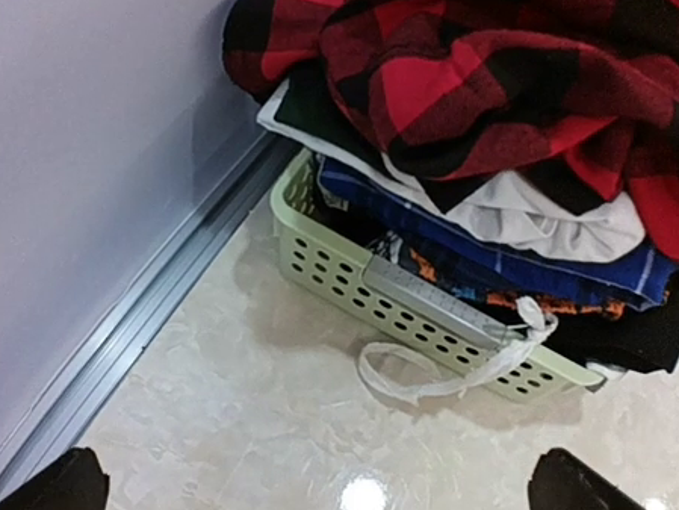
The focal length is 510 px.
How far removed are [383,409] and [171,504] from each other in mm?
138

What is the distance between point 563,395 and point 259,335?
0.212m

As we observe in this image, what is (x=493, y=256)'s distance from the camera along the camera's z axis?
0.802ft

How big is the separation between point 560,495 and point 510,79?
131 mm

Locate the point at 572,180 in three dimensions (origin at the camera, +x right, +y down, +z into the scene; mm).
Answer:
(93, -28, 190)

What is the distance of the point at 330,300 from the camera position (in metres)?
0.330

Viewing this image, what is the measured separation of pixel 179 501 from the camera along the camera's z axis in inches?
10.14

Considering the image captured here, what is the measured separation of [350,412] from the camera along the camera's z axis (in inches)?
11.92

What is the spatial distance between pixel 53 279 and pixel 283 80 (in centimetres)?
17.6

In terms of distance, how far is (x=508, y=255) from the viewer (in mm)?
241

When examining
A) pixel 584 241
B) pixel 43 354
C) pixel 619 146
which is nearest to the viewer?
pixel 619 146

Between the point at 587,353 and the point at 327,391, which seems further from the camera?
the point at 327,391

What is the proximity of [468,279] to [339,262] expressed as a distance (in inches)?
2.92

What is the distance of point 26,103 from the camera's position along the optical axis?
180 mm

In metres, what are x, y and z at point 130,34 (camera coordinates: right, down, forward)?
(-0.101, -0.107, 0.220)

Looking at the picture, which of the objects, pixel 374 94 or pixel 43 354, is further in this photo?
pixel 43 354

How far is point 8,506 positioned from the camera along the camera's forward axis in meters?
0.066

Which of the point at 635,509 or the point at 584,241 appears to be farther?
the point at 584,241

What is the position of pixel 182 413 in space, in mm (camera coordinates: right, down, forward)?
(-92, 95, 285)

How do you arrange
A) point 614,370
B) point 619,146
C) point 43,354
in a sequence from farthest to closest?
point 43,354
point 614,370
point 619,146

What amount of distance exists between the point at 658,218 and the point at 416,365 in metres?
0.180

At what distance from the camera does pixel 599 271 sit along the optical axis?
0.703 feet

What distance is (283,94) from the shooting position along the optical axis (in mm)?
284
